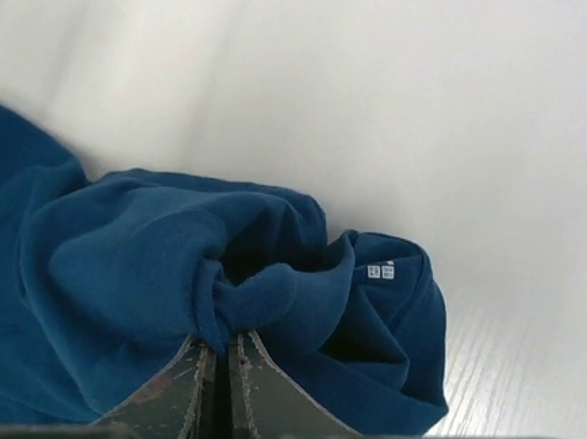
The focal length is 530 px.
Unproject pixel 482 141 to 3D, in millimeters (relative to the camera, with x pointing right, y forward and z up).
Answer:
(107, 318, 44)

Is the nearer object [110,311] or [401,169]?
[110,311]

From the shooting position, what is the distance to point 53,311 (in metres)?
0.19

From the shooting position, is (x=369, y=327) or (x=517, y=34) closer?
(x=369, y=327)

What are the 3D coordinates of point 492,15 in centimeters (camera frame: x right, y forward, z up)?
(11.5, 32.9, 11.9)

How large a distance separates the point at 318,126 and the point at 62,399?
220mm

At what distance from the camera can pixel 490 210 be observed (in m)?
0.31

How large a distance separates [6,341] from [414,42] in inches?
11.97

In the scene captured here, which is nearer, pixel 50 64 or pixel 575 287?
pixel 575 287

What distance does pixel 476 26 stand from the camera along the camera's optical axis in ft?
1.08

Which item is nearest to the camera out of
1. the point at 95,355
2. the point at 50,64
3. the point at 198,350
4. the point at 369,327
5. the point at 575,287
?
the point at 198,350

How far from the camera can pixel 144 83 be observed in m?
0.35

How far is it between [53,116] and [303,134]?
0.17 meters

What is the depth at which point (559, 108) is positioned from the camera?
0.32 meters

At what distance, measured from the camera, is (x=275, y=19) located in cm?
34.3

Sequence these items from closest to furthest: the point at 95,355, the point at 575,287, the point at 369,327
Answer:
1. the point at 95,355
2. the point at 369,327
3. the point at 575,287

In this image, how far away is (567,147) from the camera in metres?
0.31

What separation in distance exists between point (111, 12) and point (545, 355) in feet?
1.12

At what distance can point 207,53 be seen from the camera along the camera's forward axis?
0.34 m

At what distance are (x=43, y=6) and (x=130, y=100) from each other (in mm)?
100

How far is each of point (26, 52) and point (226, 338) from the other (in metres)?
0.33

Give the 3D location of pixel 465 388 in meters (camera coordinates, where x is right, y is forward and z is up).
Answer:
(0.095, 0.299, -0.094)

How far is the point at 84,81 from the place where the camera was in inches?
13.82
